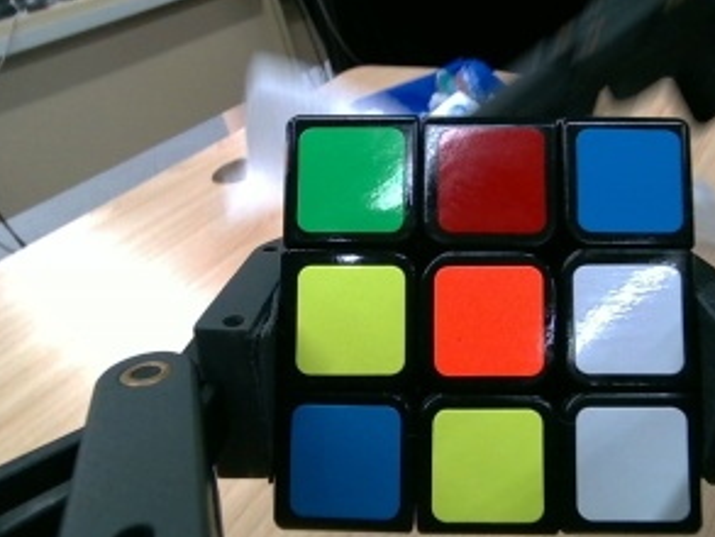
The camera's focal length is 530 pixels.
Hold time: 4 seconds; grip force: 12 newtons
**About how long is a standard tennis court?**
A standard tennis court is about 23.8 metres (78 feet) long.

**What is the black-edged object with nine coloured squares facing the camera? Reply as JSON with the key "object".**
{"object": "Rubik's cube"}

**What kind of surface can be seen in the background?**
A light wooden tabletop

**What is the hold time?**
4 seconds

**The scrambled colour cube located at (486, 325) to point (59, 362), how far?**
approx. 12.1 inches

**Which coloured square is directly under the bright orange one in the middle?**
A yellow-green square

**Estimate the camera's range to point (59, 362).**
approx. 12.5 inches

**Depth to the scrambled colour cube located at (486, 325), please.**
approx. 2.9 inches

